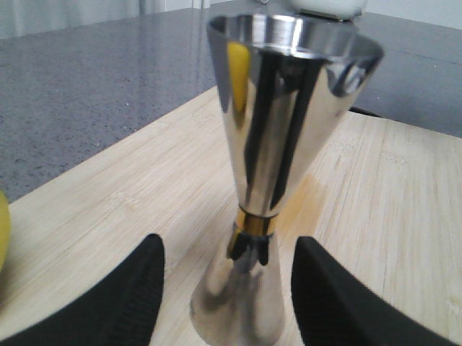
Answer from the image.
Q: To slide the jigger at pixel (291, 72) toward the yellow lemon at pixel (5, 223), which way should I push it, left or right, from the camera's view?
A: left
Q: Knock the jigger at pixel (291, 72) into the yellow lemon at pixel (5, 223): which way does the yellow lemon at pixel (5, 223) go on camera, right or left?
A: left
